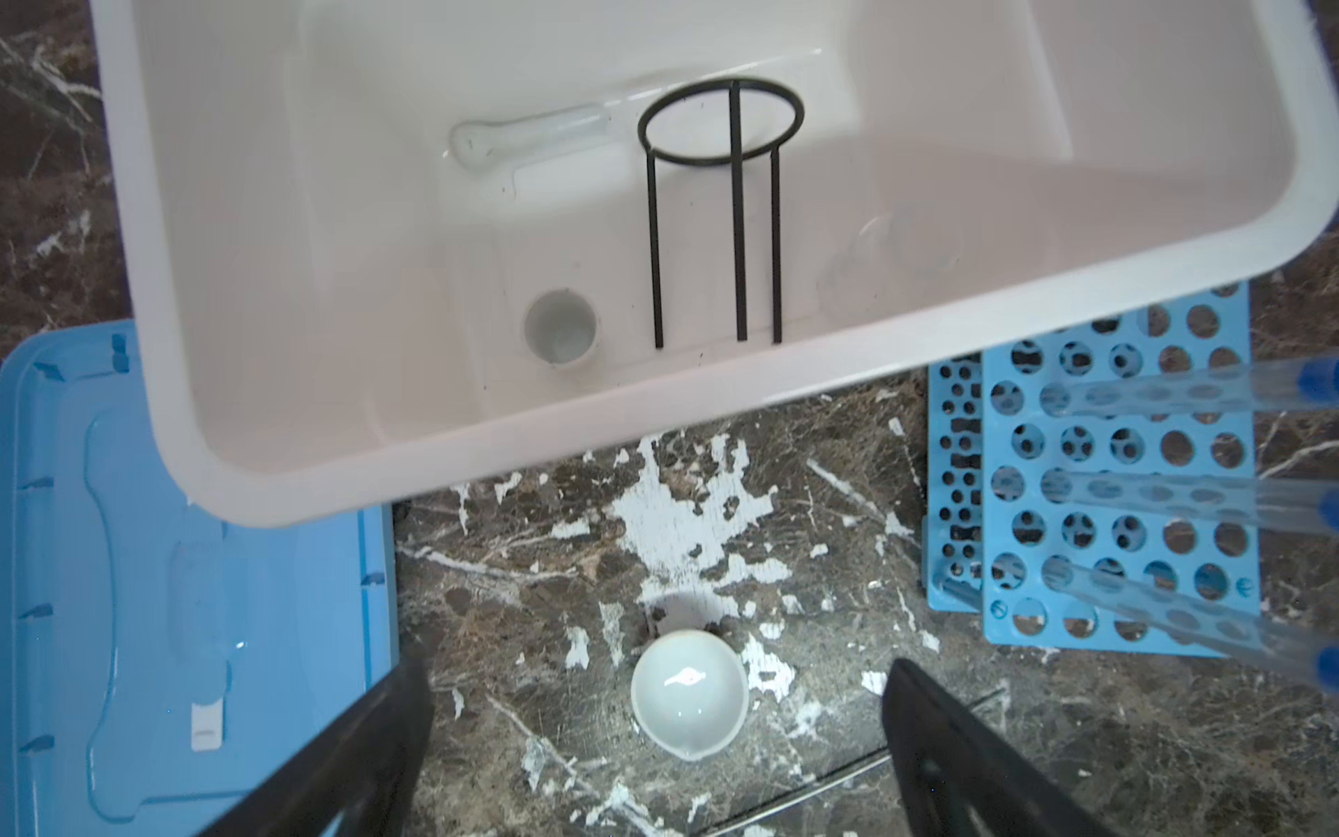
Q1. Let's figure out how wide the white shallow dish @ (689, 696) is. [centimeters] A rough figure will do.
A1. roughly 7cm

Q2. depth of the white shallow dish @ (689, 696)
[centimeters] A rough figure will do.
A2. Depth: 27cm.

